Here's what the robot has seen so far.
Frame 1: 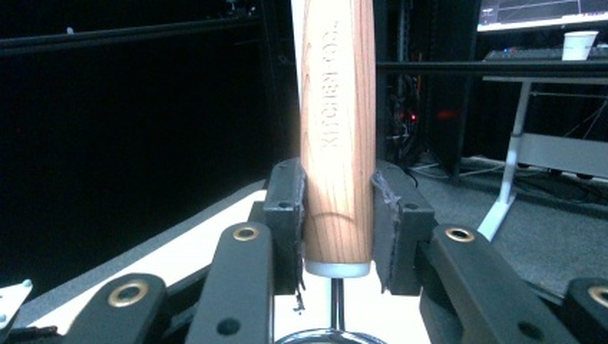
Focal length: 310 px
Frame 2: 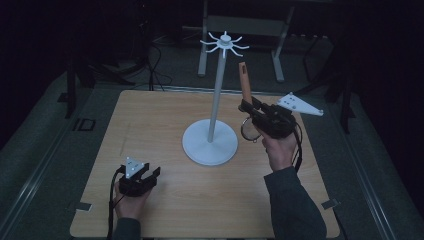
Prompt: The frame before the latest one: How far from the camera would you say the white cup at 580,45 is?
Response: 3.0 feet

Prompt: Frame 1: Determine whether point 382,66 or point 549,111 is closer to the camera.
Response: point 382,66

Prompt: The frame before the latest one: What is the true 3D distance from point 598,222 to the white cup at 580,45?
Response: 3.1 feet

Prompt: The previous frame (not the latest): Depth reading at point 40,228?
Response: 3.6 feet

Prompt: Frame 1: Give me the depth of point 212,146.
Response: 5.0 feet

